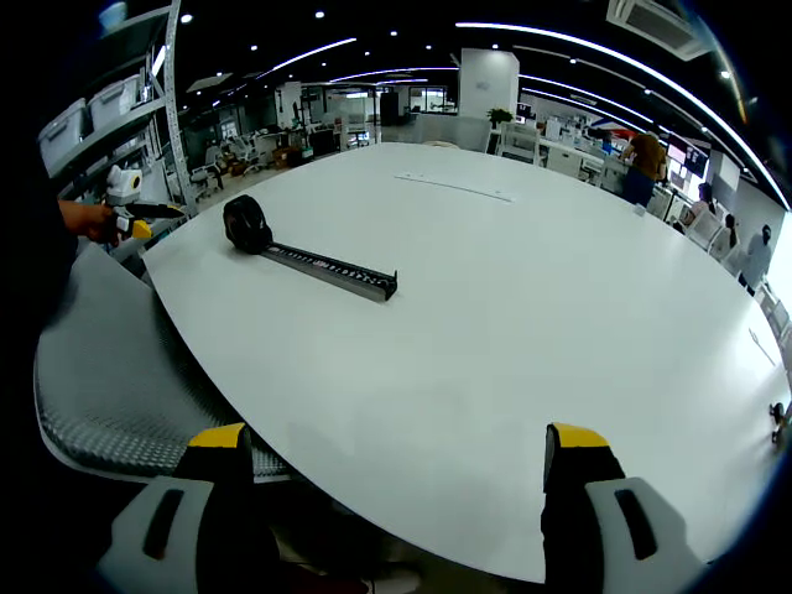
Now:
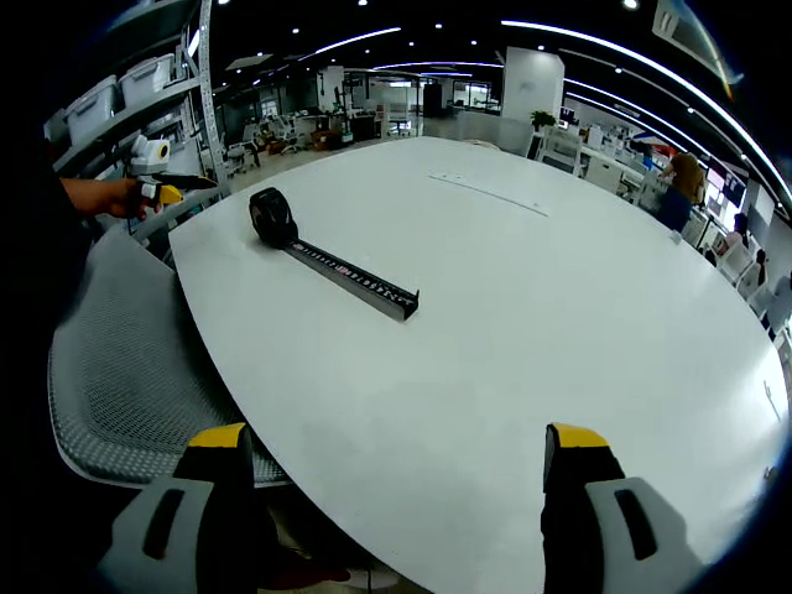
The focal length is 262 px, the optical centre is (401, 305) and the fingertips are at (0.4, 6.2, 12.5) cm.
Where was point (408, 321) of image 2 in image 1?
[389, 301]
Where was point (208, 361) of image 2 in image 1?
[197, 367]
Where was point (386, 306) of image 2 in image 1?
[366, 290]
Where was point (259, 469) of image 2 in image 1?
[259, 463]
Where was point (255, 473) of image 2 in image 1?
[255, 467]
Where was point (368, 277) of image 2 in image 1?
[345, 267]
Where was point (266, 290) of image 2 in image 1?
[246, 291]
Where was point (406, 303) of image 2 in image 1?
[386, 284]
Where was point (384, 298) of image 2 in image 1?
[363, 283]
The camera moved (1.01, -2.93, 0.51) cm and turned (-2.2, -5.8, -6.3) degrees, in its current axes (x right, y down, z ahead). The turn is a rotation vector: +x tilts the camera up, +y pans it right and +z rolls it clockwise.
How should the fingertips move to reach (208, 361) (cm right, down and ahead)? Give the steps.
Match in image 1: (197, 367)
Lens distortion: too large to triangulate
Estimated depth ~ 23.6 cm
Right of the camera ~ -22.1 cm
Down from the camera ~ 6.5 cm
Offset = (right, down, depth) - fingertips = (-22.1, 6.5, 23.6) - (0.4, 6.2, 12.5) = (-22.5, 0.3, 11.1) cm
Between the fingers? no
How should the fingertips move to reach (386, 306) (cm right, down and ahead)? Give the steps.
Match in image 1: (366, 290)
Lens distortion: small
Without the rotation = (366, 290) rotated by (2.2, 5.8, 6.3) degrees = (395, 278)
Parallax in y = 278 - 306 = -28 px
Pixels from centre = 278 - 305 = -27 px
Depth = (focal length * move down - pixels from centre * move ahead) / parallax = (262 * (-2.93) - (-27) * 0.51) / (-28) = (-767.66 - (-13.77)) / (-28) = -753.89 / (-28) = 26.9 cm
Right of the camera = (x - centre x) * depth / focal length = (386 - 401) * 26.9 / 262 = -1.5 cm
Down from the camera = (y - centre y) * depth / focal length = (306 - 305) * 26.9 / 262 = 0.1 cm
Offset = (right, down, depth) - fingertips = (-1.5, 0.1, 26.9) - (0.4, 6.2, 12.5) = (-1.9, -6.1, 14.4) cm
Between the fingers? no
